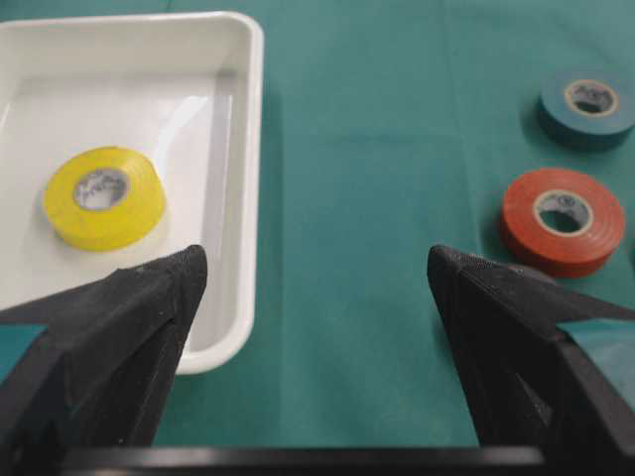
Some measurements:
Q1. How distant is the yellow tape roll seen at [102, 196] from the white case seen at [243, 198]?
A1. 0.106 m

Q2. How distant is point [155, 275] from point [98, 437]?
A2. 0.034 m

Q3. How distant is point [28, 231] from point [287, 77]?
A3. 0.225 m

Q4. How distant is point [456, 16] from point [79, 343]?
A4. 0.514 m

Q5. Please tell me the depth of the yellow tape roll seen at [102, 196] as seen from the camera.
A5. 0.422 m

Q6. the white case seen at [243, 198] or point [52, 330] nearer to camera
A6. point [52, 330]

Q7. Depth of point [98, 437] from the viewer?
A7. 0.122 m

Q8. What's the camera's distance to point [287, 77]?
A8. 0.501 m

